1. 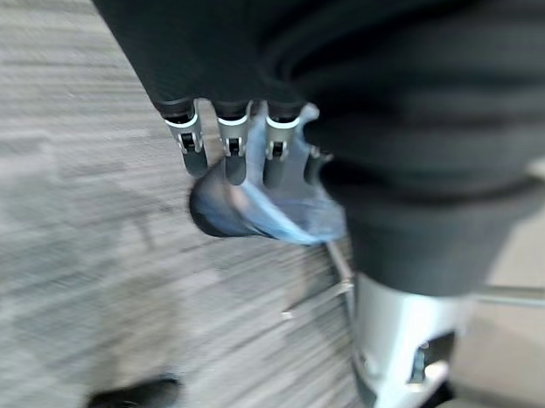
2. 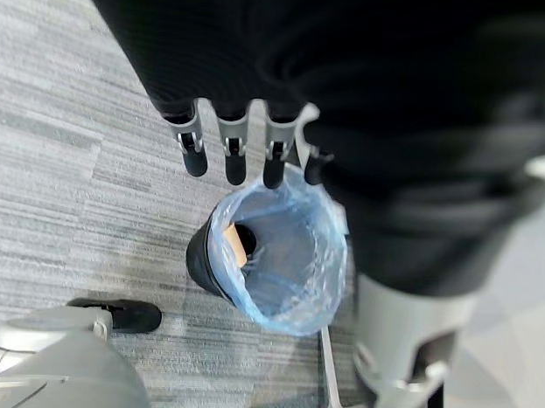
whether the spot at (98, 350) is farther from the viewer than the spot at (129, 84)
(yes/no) no
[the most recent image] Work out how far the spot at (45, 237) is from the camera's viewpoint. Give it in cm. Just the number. 52.8
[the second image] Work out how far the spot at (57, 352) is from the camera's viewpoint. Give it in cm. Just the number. 22.7
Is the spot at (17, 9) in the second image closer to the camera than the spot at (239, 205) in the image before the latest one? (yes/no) no
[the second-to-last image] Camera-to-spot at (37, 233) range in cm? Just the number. 48.5
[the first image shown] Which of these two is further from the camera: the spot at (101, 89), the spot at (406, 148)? spot at (101, 89)
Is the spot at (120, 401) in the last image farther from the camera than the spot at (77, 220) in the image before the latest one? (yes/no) no
